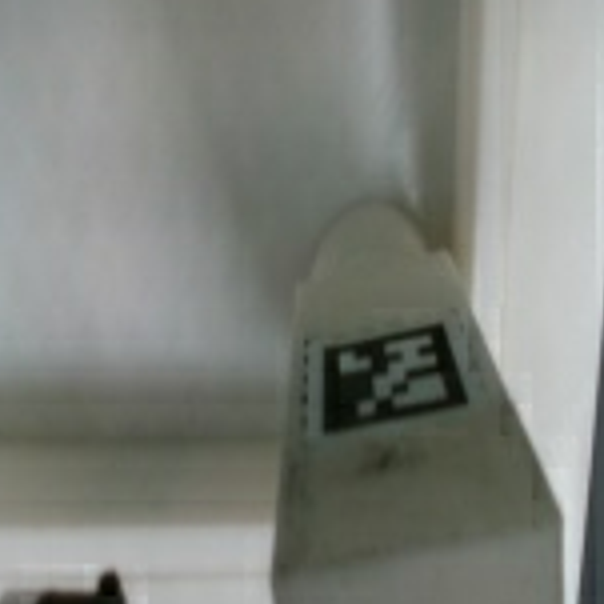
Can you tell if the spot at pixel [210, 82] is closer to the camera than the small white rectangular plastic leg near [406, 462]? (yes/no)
No
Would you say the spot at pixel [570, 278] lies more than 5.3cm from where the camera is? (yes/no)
Yes
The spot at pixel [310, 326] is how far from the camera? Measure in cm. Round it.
12cm
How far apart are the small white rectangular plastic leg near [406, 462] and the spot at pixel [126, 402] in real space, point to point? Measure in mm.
103mm
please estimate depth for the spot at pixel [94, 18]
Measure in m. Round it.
0.15m
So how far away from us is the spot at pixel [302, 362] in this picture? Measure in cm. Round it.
11cm
